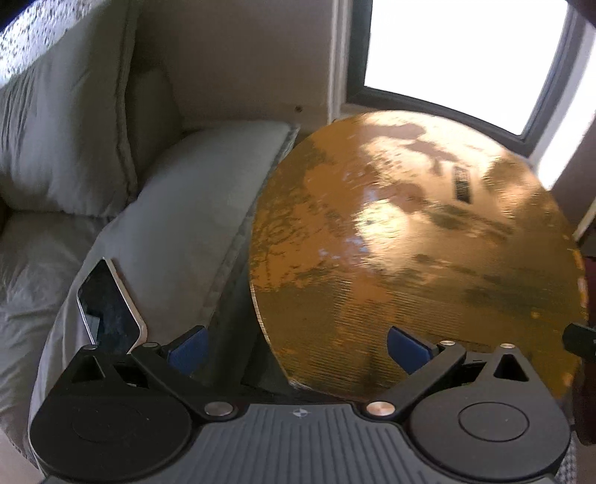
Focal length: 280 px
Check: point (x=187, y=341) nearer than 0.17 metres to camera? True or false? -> True
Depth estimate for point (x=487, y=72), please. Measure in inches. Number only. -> 14.1
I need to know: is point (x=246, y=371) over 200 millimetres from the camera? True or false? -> True
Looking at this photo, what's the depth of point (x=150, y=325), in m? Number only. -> 0.262
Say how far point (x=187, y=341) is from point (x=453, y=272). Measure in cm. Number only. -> 18.1
